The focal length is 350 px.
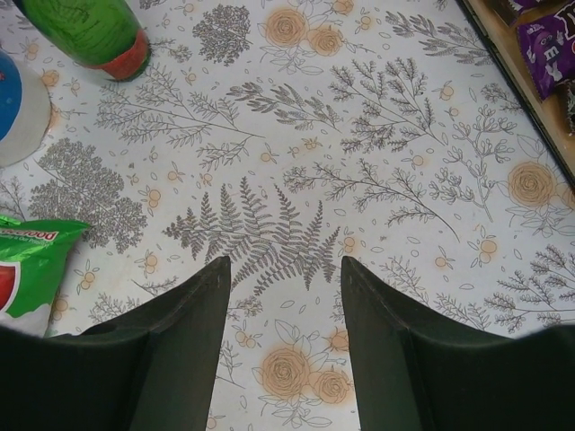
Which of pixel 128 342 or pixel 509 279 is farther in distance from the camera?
pixel 509 279

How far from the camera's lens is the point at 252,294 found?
30.8cm

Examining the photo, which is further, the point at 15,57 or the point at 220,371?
the point at 15,57

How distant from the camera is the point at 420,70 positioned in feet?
1.041

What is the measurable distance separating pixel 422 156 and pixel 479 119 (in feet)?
0.197

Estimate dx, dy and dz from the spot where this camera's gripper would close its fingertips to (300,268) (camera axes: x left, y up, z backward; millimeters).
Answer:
(-12, -23, -158)

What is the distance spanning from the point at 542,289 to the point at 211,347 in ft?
0.967

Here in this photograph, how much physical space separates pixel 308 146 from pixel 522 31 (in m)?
0.187

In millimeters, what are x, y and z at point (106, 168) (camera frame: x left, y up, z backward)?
(172, 48, -332)

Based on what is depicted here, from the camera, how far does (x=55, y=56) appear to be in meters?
0.349

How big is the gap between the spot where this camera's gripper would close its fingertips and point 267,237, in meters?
0.164

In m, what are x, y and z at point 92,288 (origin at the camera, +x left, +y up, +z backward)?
(0.178, -0.063, -0.320)

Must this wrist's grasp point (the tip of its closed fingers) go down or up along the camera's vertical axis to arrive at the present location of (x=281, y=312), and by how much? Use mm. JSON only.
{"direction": "down", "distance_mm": 61}

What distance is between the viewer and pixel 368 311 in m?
0.096

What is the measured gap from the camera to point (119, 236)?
0.324 metres

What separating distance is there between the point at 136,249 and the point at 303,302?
6.26 inches

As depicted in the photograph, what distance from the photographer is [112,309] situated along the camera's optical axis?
0.317 m

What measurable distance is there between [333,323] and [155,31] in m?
0.323

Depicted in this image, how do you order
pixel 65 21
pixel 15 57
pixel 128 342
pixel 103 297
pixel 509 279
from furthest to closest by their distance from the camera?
pixel 15 57
pixel 103 297
pixel 509 279
pixel 65 21
pixel 128 342

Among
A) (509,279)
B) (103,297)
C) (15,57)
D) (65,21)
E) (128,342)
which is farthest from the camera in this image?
(15,57)

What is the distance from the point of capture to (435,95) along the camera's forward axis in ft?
1.029

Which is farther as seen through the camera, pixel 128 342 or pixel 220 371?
pixel 220 371

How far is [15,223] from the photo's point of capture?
304mm

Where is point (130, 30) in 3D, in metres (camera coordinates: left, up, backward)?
(0.133, 0.159, -0.295)

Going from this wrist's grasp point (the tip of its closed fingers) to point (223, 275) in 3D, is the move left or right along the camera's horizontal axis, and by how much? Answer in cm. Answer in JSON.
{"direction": "left", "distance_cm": 2.2}

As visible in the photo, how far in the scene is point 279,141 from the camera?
0.321 metres

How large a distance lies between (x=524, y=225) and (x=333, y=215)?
161 mm
